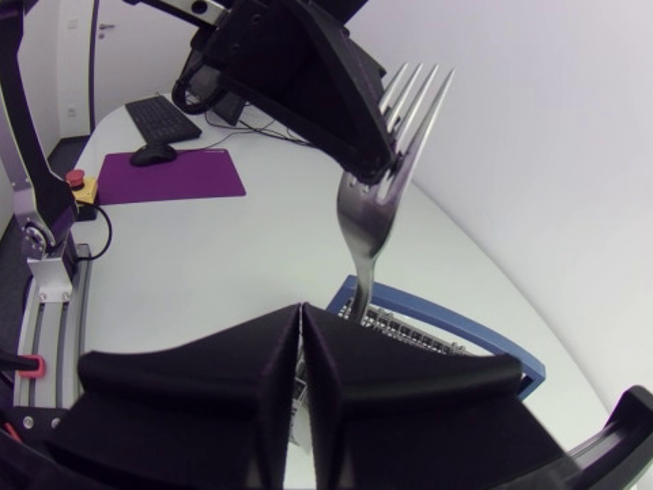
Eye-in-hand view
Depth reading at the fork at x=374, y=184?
8.4 cm

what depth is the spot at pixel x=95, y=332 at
32.4 cm

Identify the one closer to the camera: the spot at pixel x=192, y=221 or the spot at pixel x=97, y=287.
the spot at pixel x=97, y=287

